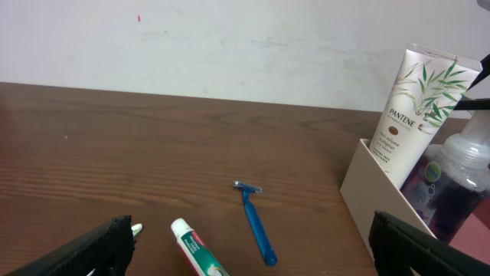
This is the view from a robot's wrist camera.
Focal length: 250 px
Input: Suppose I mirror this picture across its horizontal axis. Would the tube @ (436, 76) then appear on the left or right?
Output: Right
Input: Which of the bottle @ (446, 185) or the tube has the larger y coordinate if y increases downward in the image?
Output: The bottle
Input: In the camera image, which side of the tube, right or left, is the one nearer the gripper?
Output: Left
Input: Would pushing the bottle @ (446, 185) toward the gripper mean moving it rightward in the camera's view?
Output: No
